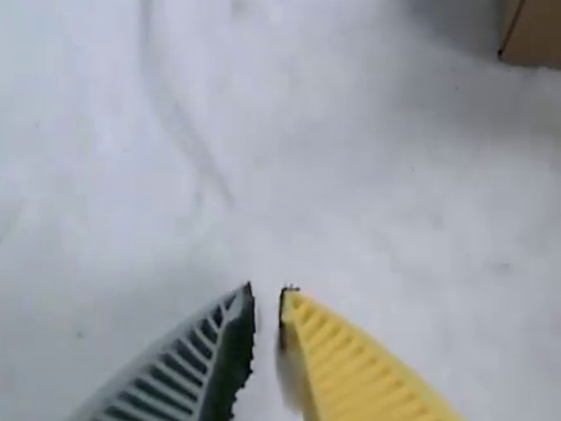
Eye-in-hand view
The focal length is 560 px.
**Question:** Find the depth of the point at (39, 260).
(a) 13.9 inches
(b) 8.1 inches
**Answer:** b

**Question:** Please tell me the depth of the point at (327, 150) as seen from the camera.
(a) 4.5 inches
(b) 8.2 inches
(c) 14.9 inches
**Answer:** b

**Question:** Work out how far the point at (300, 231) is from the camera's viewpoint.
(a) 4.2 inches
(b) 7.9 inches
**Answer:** b

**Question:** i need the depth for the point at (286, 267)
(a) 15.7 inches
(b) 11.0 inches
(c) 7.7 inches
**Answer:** c

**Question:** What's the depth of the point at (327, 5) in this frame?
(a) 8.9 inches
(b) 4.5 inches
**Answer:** a

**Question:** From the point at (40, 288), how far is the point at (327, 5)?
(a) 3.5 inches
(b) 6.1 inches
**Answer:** b

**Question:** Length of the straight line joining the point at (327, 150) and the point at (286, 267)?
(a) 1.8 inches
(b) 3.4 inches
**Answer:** a

